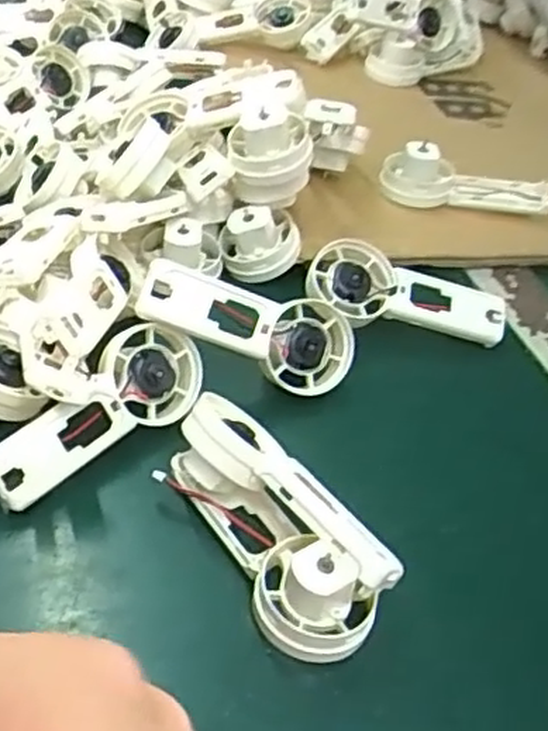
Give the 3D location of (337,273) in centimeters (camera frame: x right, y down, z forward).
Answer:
(2.9, -4.2, 38.5)

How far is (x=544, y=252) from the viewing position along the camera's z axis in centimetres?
45.8

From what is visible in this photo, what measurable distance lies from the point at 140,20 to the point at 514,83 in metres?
0.28

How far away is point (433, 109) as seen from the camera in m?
0.57

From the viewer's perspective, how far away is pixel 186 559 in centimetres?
29.5

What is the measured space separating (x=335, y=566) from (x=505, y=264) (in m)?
0.24

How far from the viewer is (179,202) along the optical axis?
0.39 m

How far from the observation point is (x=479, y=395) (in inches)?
15.06

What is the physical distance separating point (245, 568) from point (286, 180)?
0.609 feet

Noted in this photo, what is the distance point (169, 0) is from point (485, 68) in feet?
0.79

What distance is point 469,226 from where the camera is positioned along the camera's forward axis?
1.504ft

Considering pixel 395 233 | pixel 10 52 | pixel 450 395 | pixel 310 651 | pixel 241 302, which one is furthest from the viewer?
pixel 10 52

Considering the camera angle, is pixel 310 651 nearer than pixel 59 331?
Yes

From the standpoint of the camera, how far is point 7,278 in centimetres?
32.6

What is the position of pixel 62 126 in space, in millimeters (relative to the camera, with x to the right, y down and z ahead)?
(-121, -137, 469)

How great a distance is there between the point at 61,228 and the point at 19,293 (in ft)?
0.15

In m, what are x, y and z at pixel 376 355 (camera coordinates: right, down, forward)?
(0.047, -0.005, 0.383)

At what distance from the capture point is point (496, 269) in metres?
0.45

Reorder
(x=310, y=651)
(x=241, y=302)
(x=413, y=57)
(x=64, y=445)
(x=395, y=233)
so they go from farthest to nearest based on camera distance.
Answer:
(x=413, y=57) → (x=395, y=233) → (x=241, y=302) → (x=64, y=445) → (x=310, y=651)

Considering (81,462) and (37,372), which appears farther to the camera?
(81,462)

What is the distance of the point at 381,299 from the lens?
385mm

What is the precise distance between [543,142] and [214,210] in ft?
0.84

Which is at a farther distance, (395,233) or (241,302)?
(395,233)
